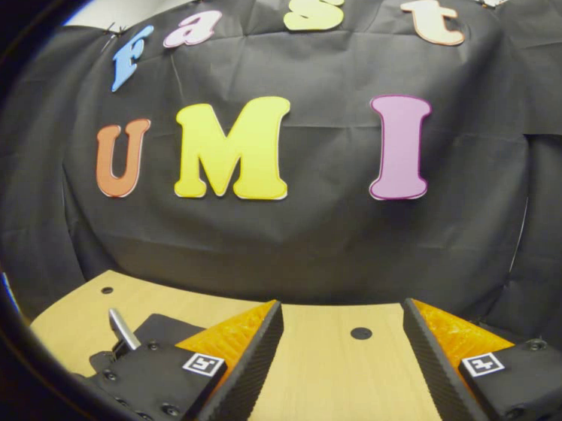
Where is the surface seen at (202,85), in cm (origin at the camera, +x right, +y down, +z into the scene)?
(-34.3, -53.3, 79.6)

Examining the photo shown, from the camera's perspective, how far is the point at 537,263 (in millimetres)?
557

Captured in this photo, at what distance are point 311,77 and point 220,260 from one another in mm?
814

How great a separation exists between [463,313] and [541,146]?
0.923 m

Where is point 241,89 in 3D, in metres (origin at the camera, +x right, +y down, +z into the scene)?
(-0.172, -0.487, 0.774)

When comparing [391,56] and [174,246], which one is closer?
[391,56]

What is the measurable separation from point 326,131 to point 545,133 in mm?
887

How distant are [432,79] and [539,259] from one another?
965 mm

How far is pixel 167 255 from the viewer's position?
920mm

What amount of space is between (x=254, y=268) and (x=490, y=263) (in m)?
0.970

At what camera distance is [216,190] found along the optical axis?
33.05 inches

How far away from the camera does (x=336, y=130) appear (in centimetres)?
72.4

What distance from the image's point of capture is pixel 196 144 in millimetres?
827

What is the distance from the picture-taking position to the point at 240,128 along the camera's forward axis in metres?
0.788

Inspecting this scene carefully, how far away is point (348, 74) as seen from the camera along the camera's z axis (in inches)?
27.43

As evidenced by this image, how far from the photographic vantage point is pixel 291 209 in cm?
79.3

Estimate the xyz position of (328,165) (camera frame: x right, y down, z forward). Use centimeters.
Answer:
(14.7, -16.1, 74.6)

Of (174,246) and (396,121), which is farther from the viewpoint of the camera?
(174,246)

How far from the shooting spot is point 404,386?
383 mm

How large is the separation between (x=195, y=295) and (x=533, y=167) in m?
1.512
